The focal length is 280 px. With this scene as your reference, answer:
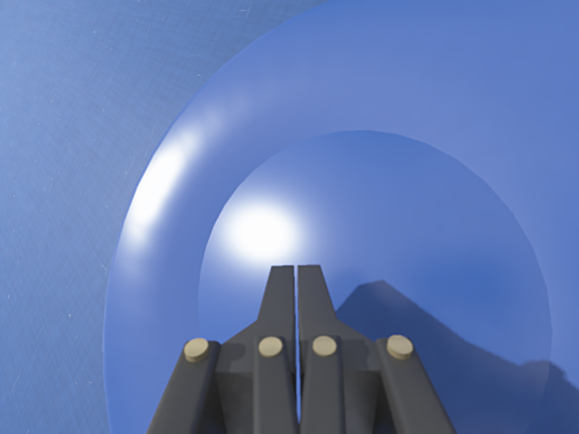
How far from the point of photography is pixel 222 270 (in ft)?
0.438

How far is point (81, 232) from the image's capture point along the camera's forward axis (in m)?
0.211

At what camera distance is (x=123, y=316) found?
5.54 inches

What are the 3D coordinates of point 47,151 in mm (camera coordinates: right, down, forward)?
(-236, -64, 272)

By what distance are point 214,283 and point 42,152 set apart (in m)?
0.271

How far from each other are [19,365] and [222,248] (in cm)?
21.8

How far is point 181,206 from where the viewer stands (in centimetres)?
14.6

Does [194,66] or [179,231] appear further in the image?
[194,66]

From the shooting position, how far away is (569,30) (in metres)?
0.075

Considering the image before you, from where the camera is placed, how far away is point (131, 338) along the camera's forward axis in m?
0.137

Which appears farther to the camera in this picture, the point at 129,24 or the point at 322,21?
the point at 129,24

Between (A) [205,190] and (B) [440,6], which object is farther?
(A) [205,190]

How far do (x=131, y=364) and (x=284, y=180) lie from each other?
114mm

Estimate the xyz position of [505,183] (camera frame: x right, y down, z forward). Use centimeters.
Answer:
(6.6, -1.0, 8.5)

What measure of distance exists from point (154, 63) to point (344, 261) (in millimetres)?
206

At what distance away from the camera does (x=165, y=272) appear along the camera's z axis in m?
0.143

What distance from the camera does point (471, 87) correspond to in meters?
0.090

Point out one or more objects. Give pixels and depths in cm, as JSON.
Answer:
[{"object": "plate", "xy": [376, 195], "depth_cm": 10.5}]
